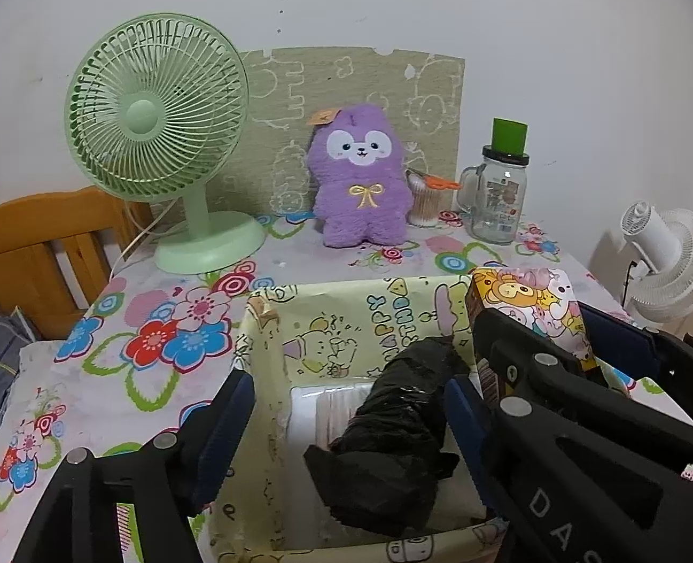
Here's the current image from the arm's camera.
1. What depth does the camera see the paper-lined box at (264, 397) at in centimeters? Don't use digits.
Sixteen centimetres
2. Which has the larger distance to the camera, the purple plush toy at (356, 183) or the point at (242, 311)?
The purple plush toy at (356, 183)
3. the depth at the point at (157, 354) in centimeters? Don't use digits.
Twenty-seven centimetres
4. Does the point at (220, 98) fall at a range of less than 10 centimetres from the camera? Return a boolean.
False
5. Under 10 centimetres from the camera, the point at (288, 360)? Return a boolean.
False
